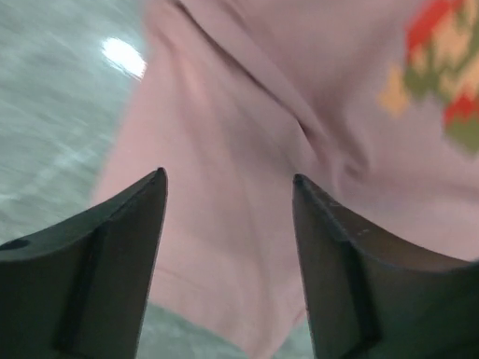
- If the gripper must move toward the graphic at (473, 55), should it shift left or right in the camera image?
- Right.
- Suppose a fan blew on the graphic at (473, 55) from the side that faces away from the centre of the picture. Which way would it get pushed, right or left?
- Left.
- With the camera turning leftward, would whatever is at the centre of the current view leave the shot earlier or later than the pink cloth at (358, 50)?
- Later.
